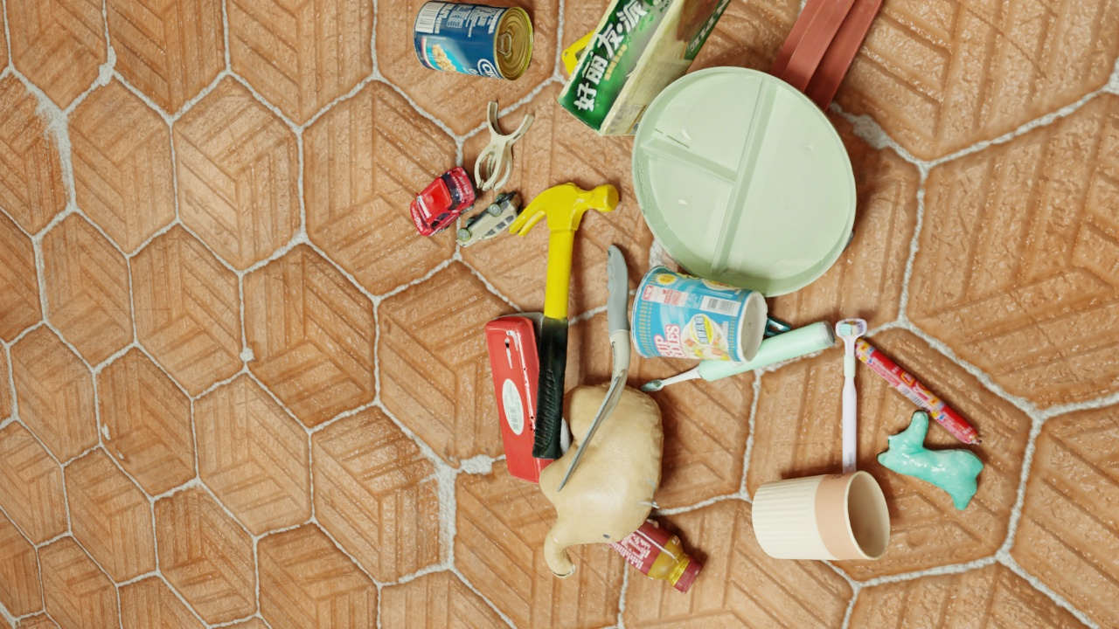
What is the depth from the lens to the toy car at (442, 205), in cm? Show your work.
Opposite edges: (415, 225), (469, 178)
Physical size across the view ≈ 8.5 cm
Size in pixels = √((469 − 415)² + (225 − 178)²) = 72 px
Focal length ≈ 800 px
Depth = focal length × physical size / size in pixels = 800 × 8.5 / 72 = 94.4 cm
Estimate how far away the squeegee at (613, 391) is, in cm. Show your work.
Opposite edges: (613, 244), (562, 488)
Physical size across the view ≈ 25.5 cm
Size in pixels = √((613 − 562)² + (488 − 244)²) = 249 px
Depth = focal length × physical size / size in pixels = 800 × 25.5 / 249 = 81.9 cm
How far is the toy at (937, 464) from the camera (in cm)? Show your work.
Opposite edges: (887, 437), (977, 490)
Physical size across the view ≈ 9.9 cm
Size in pixels = √((977 − 887)² + (490 − 437)²) = 104 px
Depth = focal length × physical size / size in pixels = 800 × 9.9 / 104 = 76.2 cm
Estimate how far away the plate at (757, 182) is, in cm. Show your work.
Opposite edges: (744, 67), (744, 288)
Physical size across the view ≈ 21.0 cm
Size in pixels = 288 − 67 = 221 px
Depth = focal length × physical size / size in pixels = 800 × 21.0 / 221 = 76.0 cm
